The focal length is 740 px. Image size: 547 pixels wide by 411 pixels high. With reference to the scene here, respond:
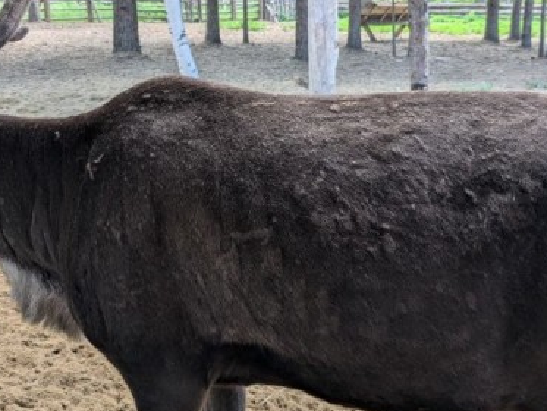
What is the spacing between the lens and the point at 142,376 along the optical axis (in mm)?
2508

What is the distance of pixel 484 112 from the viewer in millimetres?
2275

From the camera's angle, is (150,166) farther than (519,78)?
No

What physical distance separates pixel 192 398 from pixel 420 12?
7.20 metres

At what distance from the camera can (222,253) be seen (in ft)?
7.62

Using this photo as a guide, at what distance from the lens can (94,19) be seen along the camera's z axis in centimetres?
2526

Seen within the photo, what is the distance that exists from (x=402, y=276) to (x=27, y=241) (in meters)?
1.54

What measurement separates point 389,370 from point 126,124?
121 centimetres

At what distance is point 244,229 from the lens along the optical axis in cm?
229

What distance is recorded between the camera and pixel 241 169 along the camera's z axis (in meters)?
2.34

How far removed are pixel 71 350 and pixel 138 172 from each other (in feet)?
7.90

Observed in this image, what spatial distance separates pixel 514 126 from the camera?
2.18 m

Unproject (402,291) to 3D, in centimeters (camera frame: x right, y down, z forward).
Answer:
(36, 24, 214)

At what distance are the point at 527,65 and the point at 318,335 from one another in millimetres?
13683

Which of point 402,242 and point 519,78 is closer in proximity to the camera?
point 402,242

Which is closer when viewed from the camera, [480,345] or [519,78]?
[480,345]

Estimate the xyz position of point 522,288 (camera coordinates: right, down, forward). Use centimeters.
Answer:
(66, 22, 203)

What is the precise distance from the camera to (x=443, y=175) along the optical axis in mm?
2127

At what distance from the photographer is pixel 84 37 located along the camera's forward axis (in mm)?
19042

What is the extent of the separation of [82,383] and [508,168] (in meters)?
2.94

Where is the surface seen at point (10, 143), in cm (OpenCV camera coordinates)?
(-104, -25, 288)
